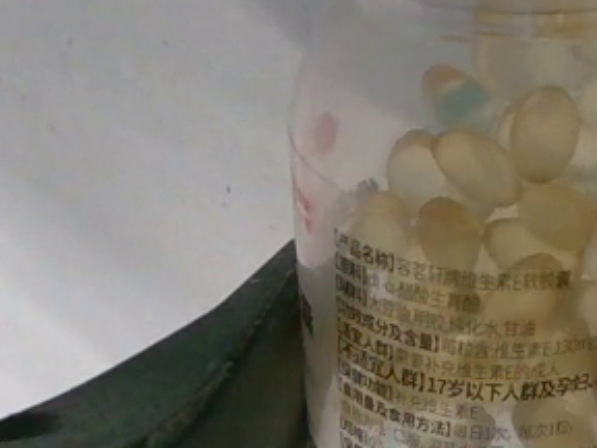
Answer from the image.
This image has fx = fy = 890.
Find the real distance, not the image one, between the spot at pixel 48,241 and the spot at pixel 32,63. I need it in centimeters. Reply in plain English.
distance from the spot at pixel 48,241 to the spot at pixel 32,63 is roughly 12.1 centimetres

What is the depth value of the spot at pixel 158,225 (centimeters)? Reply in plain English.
The spot at pixel 158,225 sits 33.4 centimetres from the camera.

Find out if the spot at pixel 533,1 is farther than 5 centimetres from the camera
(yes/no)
Yes.

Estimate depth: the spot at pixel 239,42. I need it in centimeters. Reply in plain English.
The scene depth at the spot at pixel 239,42 is 23.0 centimetres.

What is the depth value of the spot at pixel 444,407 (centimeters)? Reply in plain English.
In this image, the depth of the spot at pixel 444,407 is roughly 10.1 centimetres.

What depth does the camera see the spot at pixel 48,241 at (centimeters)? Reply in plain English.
The distance between the lens and the spot at pixel 48,241 is 42.2 centimetres.

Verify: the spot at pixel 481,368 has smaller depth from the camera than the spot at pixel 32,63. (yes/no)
Yes.

